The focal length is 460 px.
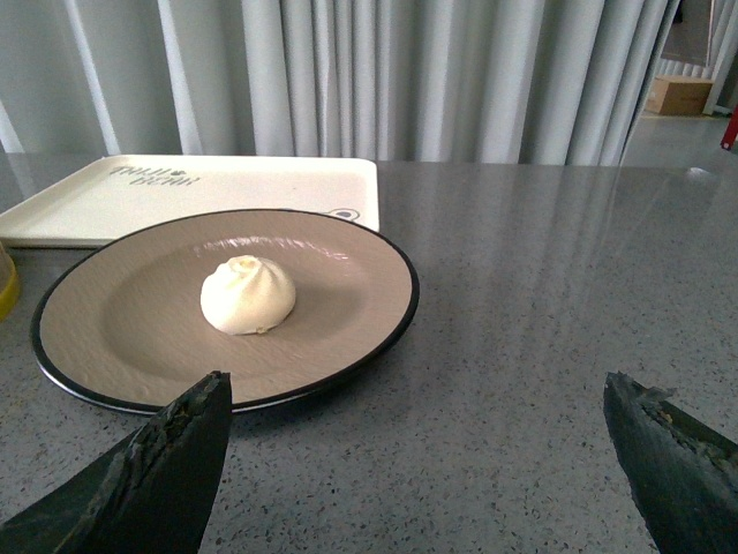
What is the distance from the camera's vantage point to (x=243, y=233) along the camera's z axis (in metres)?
0.369

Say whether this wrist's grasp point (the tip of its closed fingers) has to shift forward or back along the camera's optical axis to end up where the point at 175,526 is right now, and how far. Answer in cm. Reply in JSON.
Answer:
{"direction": "back", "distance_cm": 2.4}

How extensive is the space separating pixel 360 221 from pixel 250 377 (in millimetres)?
288

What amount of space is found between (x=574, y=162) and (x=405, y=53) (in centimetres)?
31.2

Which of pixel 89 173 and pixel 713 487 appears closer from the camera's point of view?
pixel 713 487

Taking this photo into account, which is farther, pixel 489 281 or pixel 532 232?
pixel 532 232

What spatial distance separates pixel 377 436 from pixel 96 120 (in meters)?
0.760

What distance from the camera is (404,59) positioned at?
64.2 cm

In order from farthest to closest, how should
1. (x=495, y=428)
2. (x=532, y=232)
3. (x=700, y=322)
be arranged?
1. (x=532, y=232)
2. (x=700, y=322)
3. (x=495, y=428)

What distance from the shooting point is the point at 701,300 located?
372 millimetres

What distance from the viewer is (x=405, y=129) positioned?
0.703 m

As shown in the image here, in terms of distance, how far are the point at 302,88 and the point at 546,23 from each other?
0.345 metres

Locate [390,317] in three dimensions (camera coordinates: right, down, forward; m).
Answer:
(0.012, 0.020, 0.264)

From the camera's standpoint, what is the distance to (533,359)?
30.5 cm

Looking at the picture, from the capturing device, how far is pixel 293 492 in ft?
0.709

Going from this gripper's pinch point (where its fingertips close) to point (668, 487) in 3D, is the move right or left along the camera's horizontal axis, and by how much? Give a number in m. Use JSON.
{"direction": "right", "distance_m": 0.045}

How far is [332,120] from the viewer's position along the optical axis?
66.9 cm

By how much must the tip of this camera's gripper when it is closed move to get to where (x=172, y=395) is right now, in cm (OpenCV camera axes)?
(-9.9, 2.9, 11.0)

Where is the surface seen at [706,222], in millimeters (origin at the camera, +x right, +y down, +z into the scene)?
(383, -69, 517)

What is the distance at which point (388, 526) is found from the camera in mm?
202

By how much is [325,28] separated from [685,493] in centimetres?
64.0

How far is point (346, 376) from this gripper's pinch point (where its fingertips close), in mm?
127

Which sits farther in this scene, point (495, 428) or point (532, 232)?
point (532, 232)

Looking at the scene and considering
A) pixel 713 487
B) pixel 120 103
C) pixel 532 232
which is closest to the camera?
pixel 713 487

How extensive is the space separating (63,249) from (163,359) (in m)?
0.255

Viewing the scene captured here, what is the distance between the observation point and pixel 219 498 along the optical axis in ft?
0.699

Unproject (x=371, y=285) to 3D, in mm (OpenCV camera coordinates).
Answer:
(1, 2, 309)
